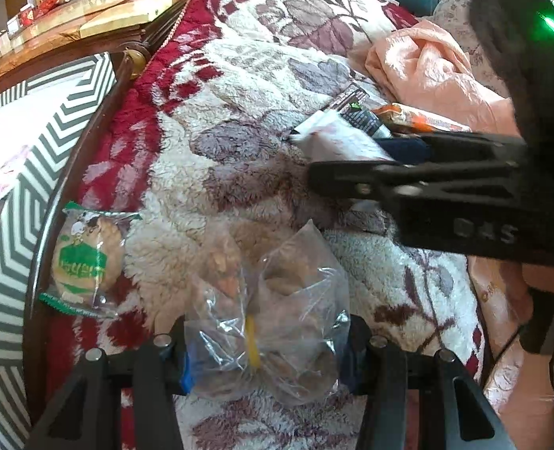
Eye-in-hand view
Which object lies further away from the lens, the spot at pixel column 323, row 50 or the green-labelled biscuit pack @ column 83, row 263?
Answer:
the spot at pixel column 323, row 50
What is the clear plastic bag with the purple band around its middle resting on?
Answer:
The band is yellow; it's on a blanket.
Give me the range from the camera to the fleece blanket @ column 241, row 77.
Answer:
~21.1 centimeters
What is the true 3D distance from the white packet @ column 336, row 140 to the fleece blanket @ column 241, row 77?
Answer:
~14.9 centimeters
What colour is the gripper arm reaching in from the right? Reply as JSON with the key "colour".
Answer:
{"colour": "black"}
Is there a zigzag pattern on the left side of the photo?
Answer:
Yes, there is a zigzag pattern on the left.
